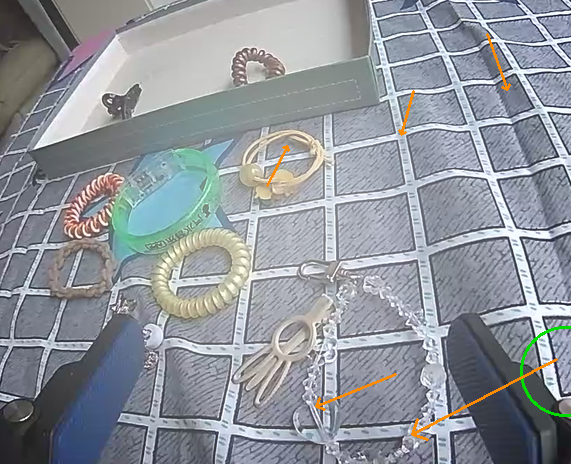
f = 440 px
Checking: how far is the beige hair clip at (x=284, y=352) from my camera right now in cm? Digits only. 18.3
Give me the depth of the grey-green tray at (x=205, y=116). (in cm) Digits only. 28.2
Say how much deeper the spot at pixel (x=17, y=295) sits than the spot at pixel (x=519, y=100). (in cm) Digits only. 4.3
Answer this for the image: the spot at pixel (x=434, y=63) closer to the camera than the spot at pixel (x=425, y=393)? no
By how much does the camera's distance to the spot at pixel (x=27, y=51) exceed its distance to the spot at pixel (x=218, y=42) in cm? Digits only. 64.8
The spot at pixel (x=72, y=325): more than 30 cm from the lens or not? no
